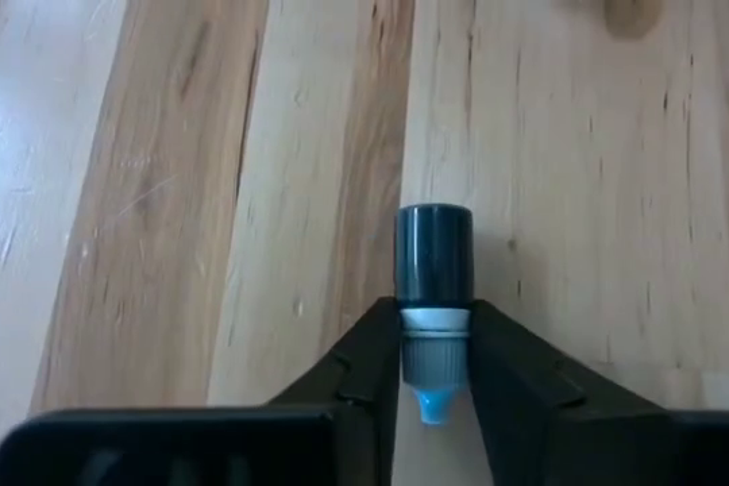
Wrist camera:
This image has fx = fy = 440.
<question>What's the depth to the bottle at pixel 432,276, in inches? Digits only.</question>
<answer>3.9</answer>
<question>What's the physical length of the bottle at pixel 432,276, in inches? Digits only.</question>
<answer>2.0</answer>
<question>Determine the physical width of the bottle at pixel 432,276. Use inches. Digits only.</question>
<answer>0.6</answer>
